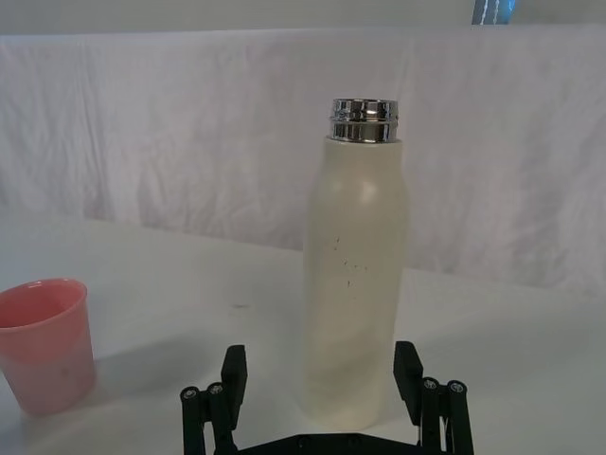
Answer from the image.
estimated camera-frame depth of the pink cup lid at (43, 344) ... 25 cm
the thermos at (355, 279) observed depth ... 22 cm
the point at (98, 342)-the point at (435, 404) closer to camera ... the point at (435, 404)
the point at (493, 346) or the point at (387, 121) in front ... the point at (387, 121)
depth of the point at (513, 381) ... 31 cm
